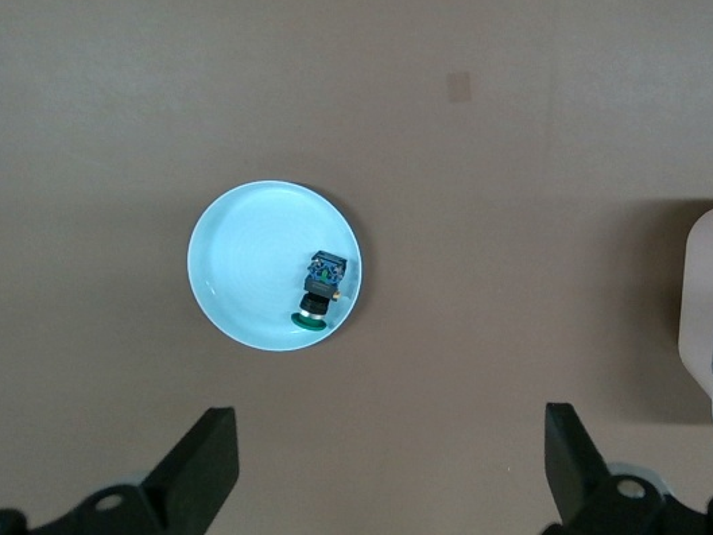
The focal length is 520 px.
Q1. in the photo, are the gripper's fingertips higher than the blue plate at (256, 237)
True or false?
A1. False

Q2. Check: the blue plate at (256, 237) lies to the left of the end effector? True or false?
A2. True

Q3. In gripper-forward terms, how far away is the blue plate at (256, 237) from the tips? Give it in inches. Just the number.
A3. 15.5

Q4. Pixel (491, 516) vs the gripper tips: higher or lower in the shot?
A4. Lower

